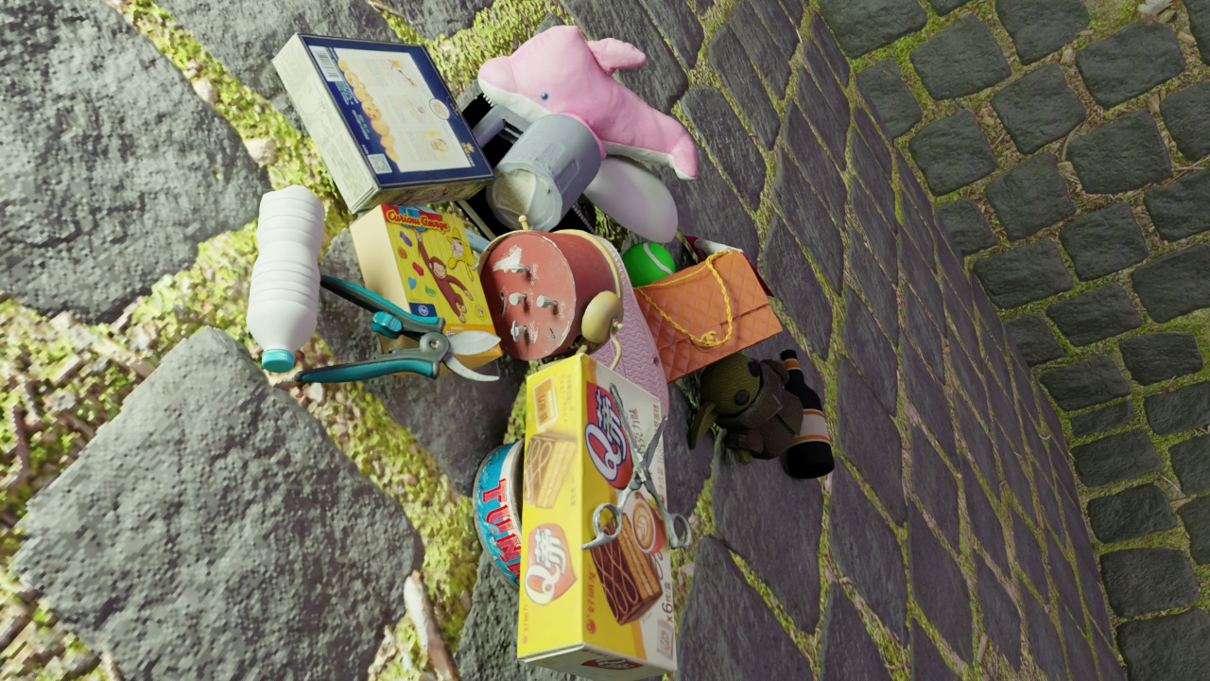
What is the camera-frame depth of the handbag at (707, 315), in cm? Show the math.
Edge pixels: (653, 337), (764, 288)
True size across the line of sight ≈ 13.1 cm
Apparent size = √((764 − 653)² + (337 − 288)²) = 121 px
Focal length ≈ 870 px
Depth = focal length × true size ÷ apparent size = 870 × 13.1 ÷ 121 = 94.2 cm
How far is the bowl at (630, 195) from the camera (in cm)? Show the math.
Edge pixels: (598, 171), (677, 229)
True size across the line of sight ≈ 11.3 cm
Apparent size = √((677 − 598)² + (229 − 171)²) = 98 px
Depth = focal length × true size ÷ apparent size = 870 × 11.3 ÷ 98 = 100.3 cm
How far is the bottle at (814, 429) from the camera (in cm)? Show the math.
Edge pixels: (793, 350), (798, 479)
True size across the line of sight ≈ 17.6 cm
Apparent size = √((798 − 793)² + (479 − 350)²) = 129 px
Depth = focal length × true size ÷ apparent size = 870 × 17.6 ÷ 129 = 118.7 cm
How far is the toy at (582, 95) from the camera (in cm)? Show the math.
Edge pixels: (481, 66), (698, 169)
True size across the line of sight ≈ 26.1 cm
Apparent size = √((698 − 481)² + (169 − 66)²) = 240 px
Depth = focal length × true size ÷ apparent size = 870 × 26.1 ÷ 240 = 94.6 cm
